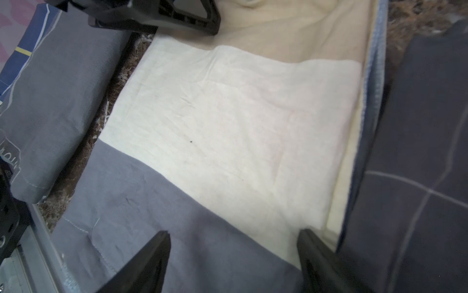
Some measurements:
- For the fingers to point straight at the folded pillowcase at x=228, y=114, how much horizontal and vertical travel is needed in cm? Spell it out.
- left by zero centimetres, then up by five centimetres
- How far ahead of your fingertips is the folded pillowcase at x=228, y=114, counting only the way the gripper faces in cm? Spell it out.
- six centimetres
